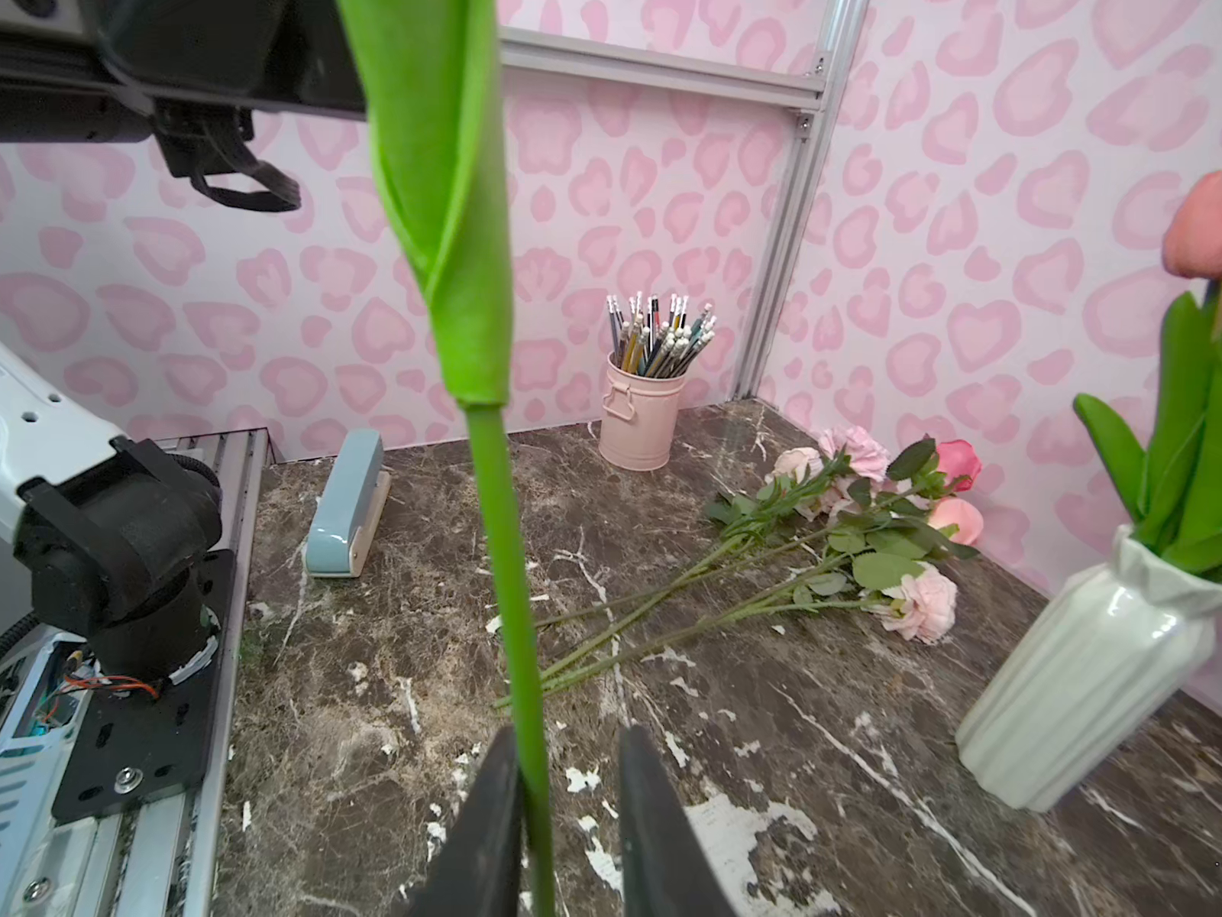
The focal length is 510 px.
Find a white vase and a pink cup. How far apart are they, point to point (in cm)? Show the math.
White vase: pixel (1120, 638), depth ≈ 26.6 cm
Pink cup: pixel (642, 403), depth ≈ 57.7 cm
Offset in the image plane ≈ 25.1 cm
Depth offset = 57.7 − 26.6 = 31.1 cm
Straight-line distance = √(offset in the image plane² + depth offset²) = √(25.1² + 31.1²) = 40.0 cm
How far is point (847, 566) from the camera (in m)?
0.473
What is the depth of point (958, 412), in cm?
59.4
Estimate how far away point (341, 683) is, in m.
0.368
